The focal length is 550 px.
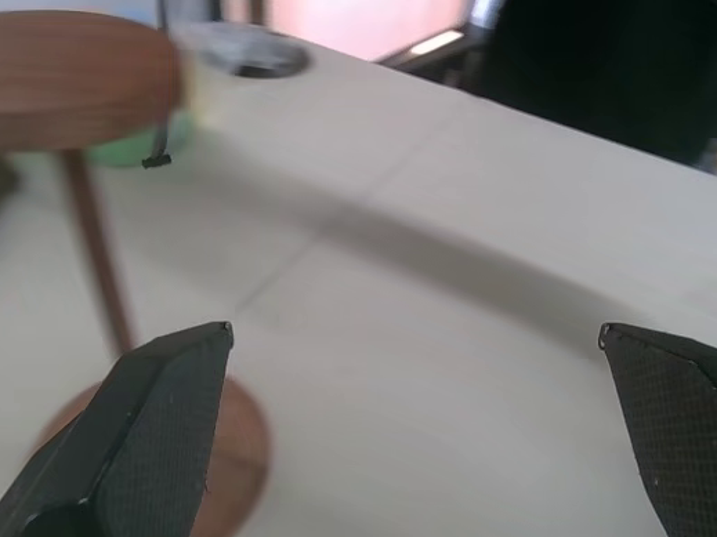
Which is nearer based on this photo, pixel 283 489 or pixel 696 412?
pixel 696 412

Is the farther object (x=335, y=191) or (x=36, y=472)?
(x=335, y=191)

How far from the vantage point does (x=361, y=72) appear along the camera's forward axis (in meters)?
0.781

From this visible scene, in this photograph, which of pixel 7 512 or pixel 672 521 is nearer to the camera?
pixel 7 512

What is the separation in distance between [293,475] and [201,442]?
0.248 m

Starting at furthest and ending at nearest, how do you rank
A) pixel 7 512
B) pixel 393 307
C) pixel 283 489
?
1. pixel 393 307
2. pixel 283 489
3. pixel 7 512

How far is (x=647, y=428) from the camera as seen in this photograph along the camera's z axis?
8.5cm

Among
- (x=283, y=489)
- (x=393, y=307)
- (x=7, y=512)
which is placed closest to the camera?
(x=7, y=512)

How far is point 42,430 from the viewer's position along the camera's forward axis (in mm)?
318

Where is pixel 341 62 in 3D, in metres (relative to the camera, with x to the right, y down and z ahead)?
(-0.024, -0.297, 0.799)

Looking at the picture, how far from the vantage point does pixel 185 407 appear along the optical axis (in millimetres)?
79

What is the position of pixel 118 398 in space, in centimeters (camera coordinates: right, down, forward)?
(-3.0, 1.6, 6.8)

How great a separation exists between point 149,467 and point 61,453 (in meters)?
0.010

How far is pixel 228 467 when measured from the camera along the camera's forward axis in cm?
30.7

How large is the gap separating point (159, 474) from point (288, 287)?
365mm

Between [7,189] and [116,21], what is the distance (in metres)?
0.351

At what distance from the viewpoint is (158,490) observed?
6.8cm

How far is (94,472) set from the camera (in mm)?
58

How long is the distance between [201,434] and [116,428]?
0.076 feet

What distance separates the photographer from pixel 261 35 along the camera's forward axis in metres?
0.799

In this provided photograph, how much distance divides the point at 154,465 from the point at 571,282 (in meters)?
0.461

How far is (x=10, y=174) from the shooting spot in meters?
0.482

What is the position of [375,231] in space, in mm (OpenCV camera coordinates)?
(15, -34, 500)
